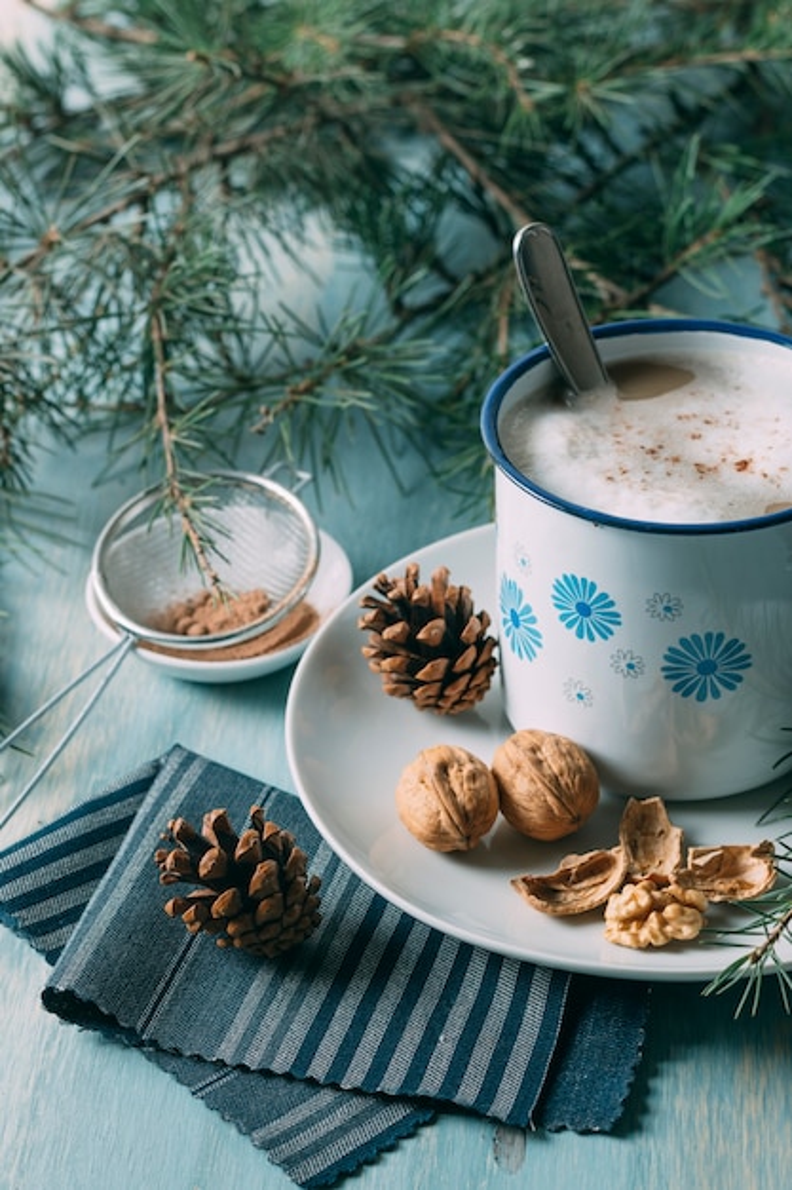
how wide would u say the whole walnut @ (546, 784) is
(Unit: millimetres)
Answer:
33 millimetres
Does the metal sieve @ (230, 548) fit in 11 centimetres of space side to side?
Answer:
yes
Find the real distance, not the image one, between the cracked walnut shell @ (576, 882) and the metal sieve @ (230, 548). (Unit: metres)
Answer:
0.229 metres
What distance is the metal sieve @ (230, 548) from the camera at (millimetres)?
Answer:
807 millimetres
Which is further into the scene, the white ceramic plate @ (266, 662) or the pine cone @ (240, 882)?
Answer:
the white ceramic plate
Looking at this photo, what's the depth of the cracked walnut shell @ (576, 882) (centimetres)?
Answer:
63.4 centimetres
